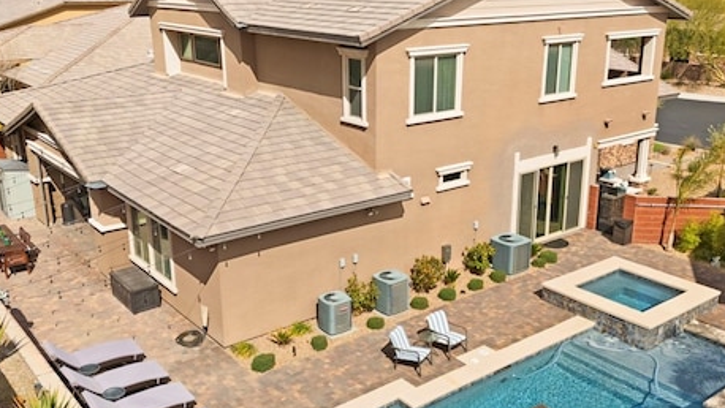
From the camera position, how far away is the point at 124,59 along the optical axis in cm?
3082

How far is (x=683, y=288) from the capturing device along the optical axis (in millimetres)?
18221

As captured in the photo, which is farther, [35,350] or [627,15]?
[627,15]

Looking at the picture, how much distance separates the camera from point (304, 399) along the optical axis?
1406 cm

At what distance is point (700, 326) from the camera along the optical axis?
16975mm

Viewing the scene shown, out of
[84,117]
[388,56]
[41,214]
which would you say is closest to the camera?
[388,56]

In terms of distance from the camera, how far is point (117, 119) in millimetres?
20583

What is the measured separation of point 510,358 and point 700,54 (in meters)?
46.1

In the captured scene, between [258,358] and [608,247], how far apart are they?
12.4 meters

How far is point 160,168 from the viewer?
59.0ft

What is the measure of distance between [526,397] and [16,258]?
573 inches

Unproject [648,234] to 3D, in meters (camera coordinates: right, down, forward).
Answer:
(9.26, 1.00, 22.29)

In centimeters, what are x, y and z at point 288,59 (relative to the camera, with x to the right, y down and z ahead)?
(-204, -403, 1947)

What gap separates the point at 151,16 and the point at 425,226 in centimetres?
1289

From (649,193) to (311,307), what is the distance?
14998 mm

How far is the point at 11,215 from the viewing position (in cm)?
2494

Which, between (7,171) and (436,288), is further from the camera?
(7,171)

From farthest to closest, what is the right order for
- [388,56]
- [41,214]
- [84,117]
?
[41,214], [84,117], [388,56]

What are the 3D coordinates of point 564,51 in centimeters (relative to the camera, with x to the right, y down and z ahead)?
(614, -465, 2102)

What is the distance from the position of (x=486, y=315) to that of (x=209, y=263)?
701 centimetres

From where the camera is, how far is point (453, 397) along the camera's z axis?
46.8ft

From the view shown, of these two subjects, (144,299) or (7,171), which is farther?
(7,171)

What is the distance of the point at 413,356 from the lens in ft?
48.6
